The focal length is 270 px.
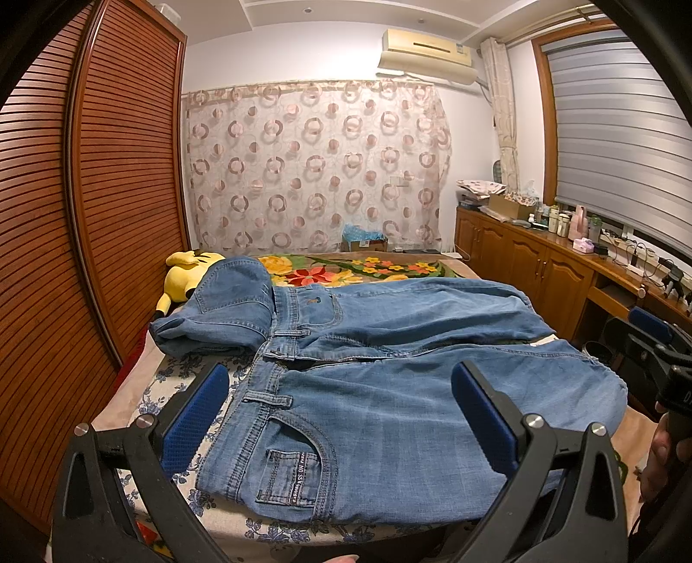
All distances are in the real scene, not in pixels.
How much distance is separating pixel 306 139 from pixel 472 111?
1524mm

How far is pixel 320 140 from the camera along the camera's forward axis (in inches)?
73.57

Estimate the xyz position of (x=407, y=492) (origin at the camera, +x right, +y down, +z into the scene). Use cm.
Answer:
(5.6, 16.4, 17.1)

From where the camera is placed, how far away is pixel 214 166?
182.5cm

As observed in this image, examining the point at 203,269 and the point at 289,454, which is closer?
the point at 289,454

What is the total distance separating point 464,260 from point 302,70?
7.024 feet

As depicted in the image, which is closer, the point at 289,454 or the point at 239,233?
the point at 289,454

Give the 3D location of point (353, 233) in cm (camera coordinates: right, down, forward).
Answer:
(11.1, -47.4, 215.0)

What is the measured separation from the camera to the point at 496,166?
1963 mm

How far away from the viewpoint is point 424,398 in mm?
272

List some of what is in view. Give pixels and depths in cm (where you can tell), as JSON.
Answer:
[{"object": "bed", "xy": [368, 264], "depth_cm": 147.1}, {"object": "yellow plush toy", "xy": [186, 277], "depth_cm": 93.1}, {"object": "slatted wooden wardrobe", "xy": [65, 243]}]

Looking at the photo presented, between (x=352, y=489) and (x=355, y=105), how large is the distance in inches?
89.81

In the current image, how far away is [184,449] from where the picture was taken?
0.065 m

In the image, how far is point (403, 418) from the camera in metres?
0.240

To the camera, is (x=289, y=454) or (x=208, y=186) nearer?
(x=289, y=454)

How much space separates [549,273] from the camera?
123.9 cm

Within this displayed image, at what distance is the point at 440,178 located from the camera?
6.839ft

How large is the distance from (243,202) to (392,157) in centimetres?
126.7
